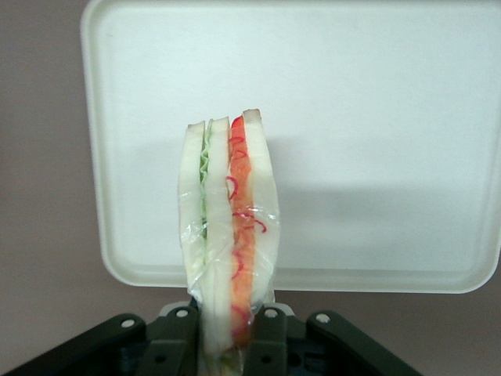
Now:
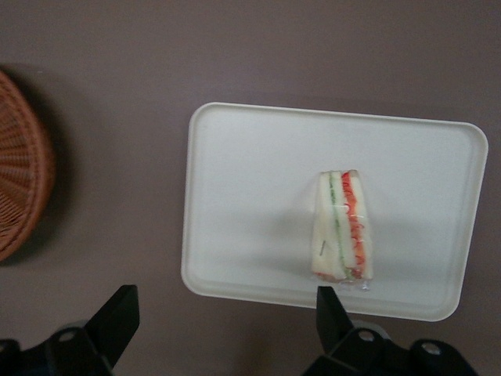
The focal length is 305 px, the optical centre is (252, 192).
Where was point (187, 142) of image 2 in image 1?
[86, 62]
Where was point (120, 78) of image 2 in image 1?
out of view
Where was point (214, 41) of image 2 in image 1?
out of view
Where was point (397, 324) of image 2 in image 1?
[410, 301]
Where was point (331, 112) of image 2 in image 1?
out of view
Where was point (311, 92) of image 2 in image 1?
out of view
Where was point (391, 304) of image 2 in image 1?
[401, 274]
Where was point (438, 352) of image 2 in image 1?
on the gripper
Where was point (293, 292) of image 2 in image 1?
hidden
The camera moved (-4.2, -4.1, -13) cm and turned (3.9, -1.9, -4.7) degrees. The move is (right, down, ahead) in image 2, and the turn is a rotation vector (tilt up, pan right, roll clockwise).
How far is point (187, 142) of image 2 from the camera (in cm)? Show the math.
In image 1: (86, 62)
Lens distortion: small
Corrected for the turn = (86, 62) rotated by (-3.9, 1.9, 4.7) degrees = (113, 76)
Shift in x = 113 − 187 = -74 px
Pixels from centre = 113 − 252 = -139 px
Depth = (focal length × move right − pixels from centre × move ahead) / shift = (305 × (-4.2) − (-139) × (-13)) / (-74) = (-1281 − 1807) / (-74) = -3088 / (-74) = 41.7 cm
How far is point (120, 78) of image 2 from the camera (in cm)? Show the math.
In image 1: out of view, so can't triangulate
Depth ≈ 40.9 cm
